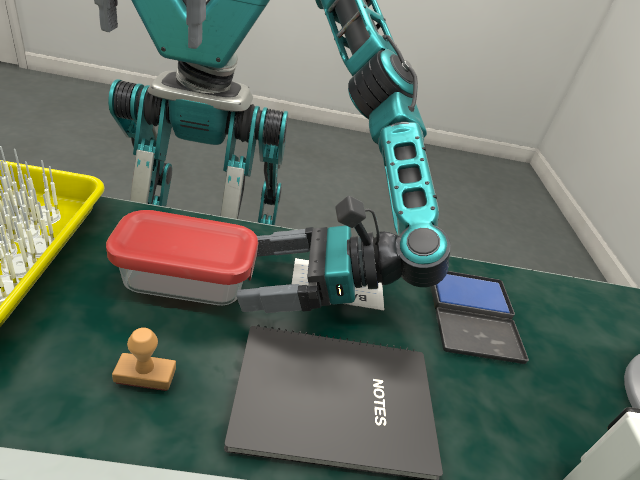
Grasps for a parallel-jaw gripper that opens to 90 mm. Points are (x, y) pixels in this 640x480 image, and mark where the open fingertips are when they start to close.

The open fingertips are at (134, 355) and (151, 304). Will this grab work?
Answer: No

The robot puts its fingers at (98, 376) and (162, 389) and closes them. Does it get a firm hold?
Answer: No

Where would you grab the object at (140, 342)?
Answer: [[110, 346], [176, 367]]

